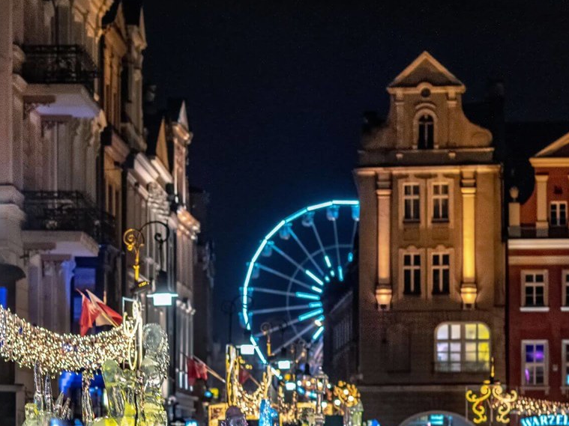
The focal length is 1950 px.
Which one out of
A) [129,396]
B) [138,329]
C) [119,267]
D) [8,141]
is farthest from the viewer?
[119,267]

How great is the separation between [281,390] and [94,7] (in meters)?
27.0

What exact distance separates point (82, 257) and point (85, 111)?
4.85 m

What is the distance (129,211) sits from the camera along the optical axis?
6650cm

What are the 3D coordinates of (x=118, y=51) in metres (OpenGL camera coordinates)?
(-5.40, 5.26, -63.23)

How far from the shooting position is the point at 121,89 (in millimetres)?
64195

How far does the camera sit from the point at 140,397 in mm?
20674

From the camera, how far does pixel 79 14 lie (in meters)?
54.2

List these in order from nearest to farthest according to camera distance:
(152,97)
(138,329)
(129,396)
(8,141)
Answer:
(129,396) → (138,329) → (8,141) → (152,97)

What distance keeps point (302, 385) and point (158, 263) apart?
8733 millimetres

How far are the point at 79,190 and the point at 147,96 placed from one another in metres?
29.4

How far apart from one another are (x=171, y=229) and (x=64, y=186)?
2785cm

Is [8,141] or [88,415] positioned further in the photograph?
[8,141]

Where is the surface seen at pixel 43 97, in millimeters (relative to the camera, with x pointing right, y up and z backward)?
(-5859, 2812, -47386)

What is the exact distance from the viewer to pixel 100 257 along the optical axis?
52.5 metres

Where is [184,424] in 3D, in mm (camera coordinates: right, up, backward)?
(-2582, -5456, -50110)

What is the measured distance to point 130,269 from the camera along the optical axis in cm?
6362

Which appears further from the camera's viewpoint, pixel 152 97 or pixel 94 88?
pixel 152 97

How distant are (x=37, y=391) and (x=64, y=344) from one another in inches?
734

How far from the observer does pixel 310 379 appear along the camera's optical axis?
240 ft

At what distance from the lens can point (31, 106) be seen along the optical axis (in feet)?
156

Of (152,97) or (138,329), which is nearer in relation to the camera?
(138,329)

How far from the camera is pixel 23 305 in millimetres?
46479
